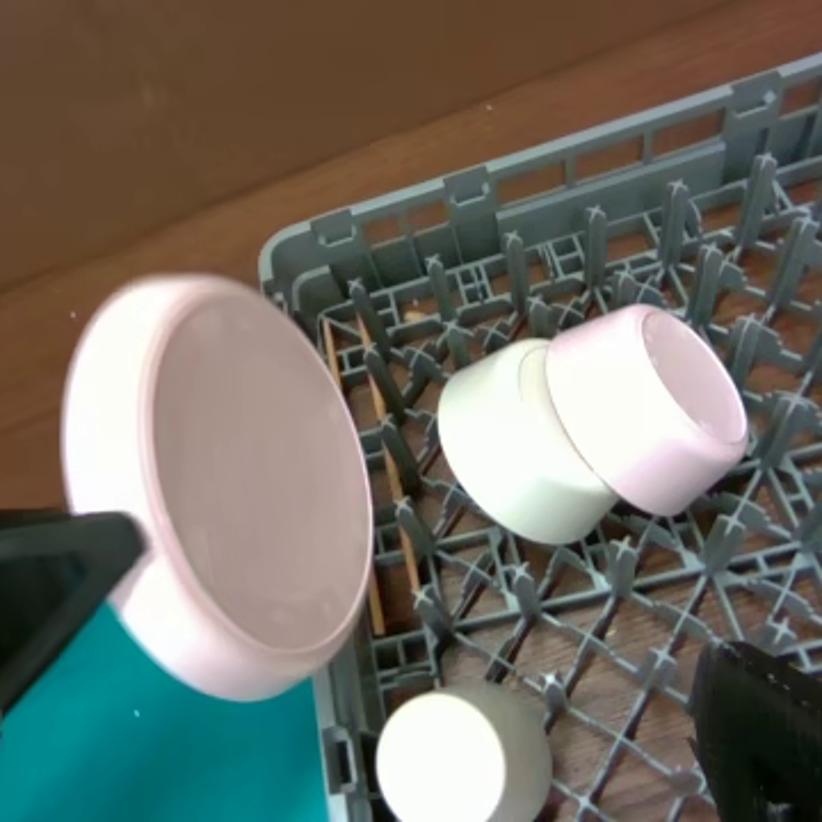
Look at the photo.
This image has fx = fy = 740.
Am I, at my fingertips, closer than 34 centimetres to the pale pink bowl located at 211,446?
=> Yep.
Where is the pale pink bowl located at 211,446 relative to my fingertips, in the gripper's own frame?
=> Left 5.0 centimetres, down 5.4 centimetres, forward 16.7 centimetres.
